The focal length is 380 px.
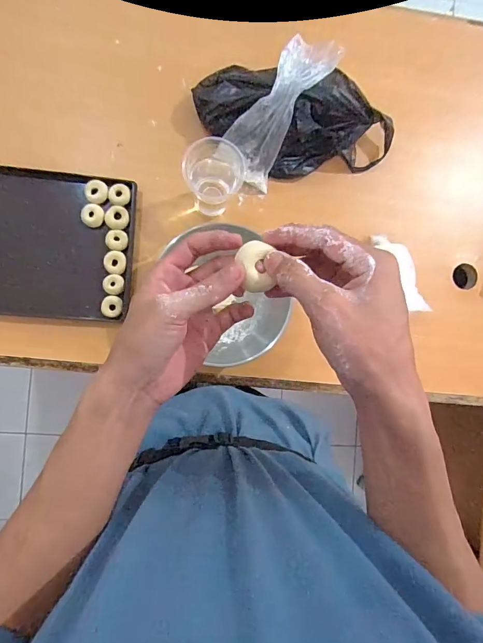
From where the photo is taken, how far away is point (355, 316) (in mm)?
235

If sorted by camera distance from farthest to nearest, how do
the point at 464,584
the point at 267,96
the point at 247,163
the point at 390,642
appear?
the point at 247,163 → the point at 267,96 → the point at 464,584 → the point at 390,642

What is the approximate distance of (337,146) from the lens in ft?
2.205

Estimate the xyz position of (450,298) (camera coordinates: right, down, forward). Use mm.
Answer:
(408, -45, 736)

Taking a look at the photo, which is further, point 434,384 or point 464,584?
point 434,384

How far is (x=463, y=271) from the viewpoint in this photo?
717mm

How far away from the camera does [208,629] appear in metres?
0.194

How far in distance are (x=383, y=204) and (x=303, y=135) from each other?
0.262 meters

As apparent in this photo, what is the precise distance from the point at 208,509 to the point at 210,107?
2.032 ft

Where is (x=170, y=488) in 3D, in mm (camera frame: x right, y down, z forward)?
(-60, 143, 322)

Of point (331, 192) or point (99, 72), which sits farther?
point (331, 192)

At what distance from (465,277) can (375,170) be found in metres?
0.275

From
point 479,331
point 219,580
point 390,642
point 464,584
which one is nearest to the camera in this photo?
point 390,642

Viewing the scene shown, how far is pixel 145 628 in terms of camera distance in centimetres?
19.6

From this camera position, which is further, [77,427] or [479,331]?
[479,331]

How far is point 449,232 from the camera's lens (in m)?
0.747

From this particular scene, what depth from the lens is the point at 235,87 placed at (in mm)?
628

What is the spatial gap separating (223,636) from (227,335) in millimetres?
487

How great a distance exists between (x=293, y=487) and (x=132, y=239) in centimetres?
49.5

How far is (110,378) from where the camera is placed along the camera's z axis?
0.910 ft

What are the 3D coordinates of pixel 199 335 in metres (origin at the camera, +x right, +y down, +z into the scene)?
(-0.036, 0.012, 0.325)

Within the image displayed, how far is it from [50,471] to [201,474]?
0.125 metres

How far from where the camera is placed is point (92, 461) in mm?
280
